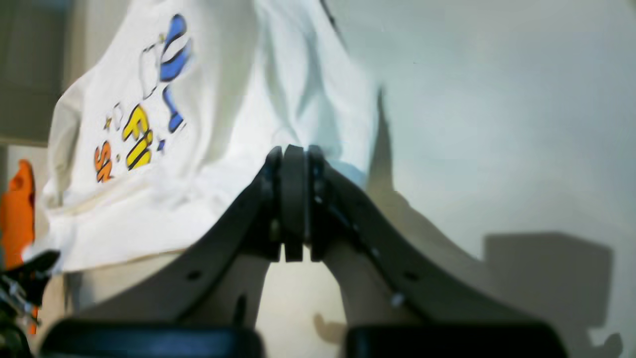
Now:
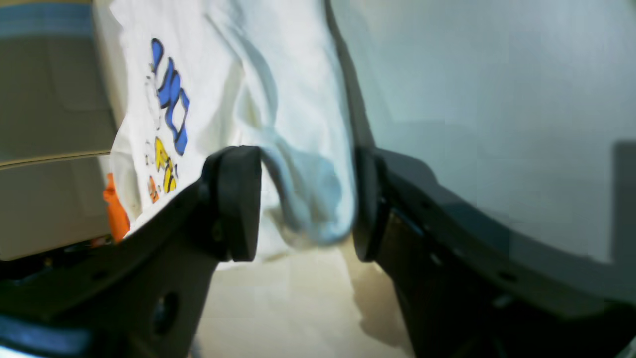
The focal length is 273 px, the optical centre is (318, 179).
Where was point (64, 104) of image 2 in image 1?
[11, 73]
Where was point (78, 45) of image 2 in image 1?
[51, 14]
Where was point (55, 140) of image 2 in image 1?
out of view
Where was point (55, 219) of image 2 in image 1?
out of view
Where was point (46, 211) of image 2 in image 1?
out of view
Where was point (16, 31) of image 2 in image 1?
out of view
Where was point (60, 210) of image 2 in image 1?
out of view
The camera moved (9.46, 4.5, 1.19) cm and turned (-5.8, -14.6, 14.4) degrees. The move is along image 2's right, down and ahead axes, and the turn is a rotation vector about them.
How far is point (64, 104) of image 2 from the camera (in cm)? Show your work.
Same point in image 1: (11, 73)
Lens distortion: too large to triangulate
Depth: about 59.1 cm
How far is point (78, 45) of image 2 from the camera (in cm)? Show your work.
Same point in image 1: (51, 14)
Lens distortion: too large to triangulate
Depth: about 61.9 cm
